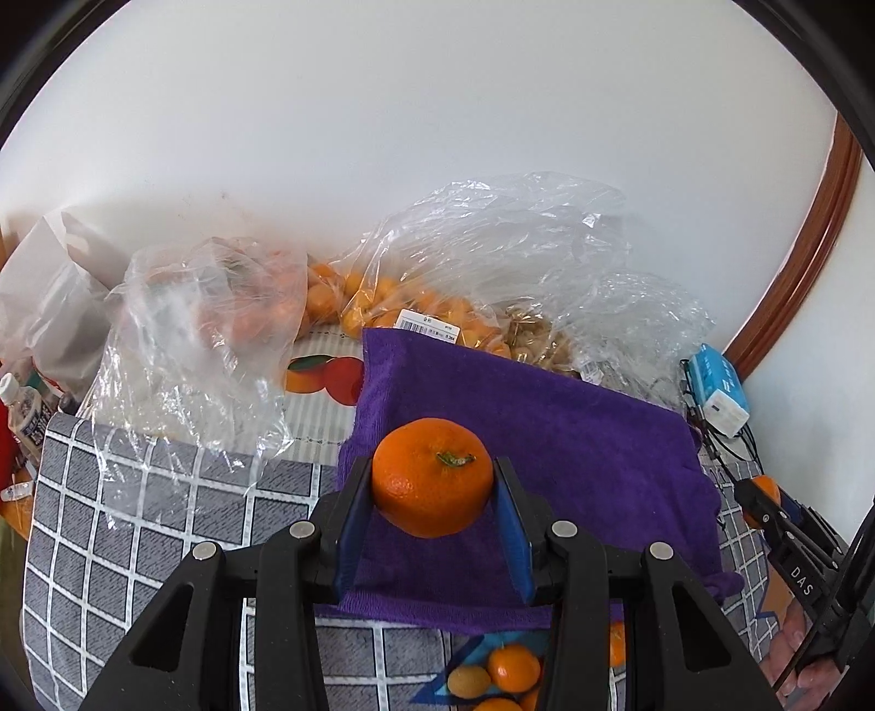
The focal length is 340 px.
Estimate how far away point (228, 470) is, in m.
0.190
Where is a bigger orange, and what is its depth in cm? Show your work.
Pixel: (432, 467)
Edges: (372, 478), (493, 478)
Size in pixels = 493 − 372 = 121 px
True size ≈ 4.0 cm
Distance from the camera = focal length × true size / size in pixels = 340 × 4.0 / 121 = 11.2 cm
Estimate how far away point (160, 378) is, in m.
0.186
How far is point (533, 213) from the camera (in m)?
0.249
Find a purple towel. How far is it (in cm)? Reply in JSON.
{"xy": [612, 460], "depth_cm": 28.4}
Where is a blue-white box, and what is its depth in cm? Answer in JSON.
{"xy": [718, 391], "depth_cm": 35.2}
